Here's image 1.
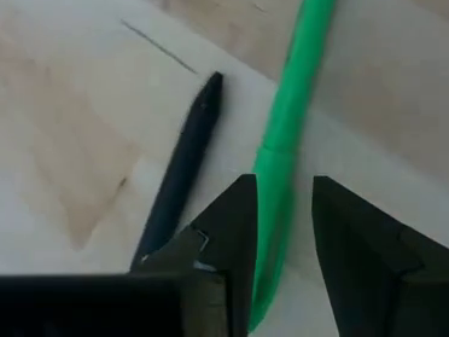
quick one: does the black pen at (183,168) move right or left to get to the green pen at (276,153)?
Right

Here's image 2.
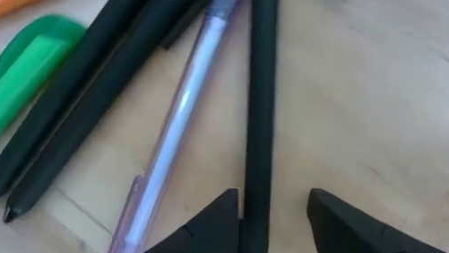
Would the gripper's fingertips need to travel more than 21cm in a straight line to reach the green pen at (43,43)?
No

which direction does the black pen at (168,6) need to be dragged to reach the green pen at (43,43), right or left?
Left

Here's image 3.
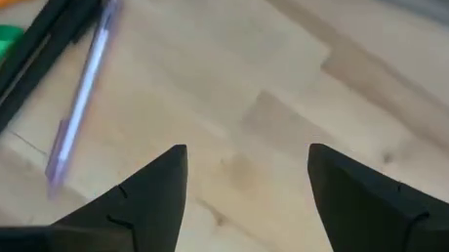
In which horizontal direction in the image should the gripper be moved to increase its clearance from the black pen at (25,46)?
Right

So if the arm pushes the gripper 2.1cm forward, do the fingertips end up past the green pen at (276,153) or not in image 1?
Yes

